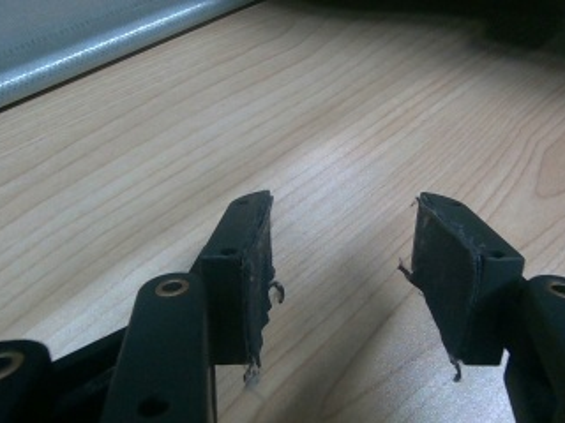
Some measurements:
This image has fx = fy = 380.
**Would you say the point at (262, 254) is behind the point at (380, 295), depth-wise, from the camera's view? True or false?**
False

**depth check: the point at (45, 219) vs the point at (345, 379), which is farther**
The point at (45, 219)

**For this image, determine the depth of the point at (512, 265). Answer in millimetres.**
67 millimeters

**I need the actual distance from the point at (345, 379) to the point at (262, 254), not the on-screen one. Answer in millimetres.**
47 millimeters

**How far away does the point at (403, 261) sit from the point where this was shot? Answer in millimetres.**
122 millimeters

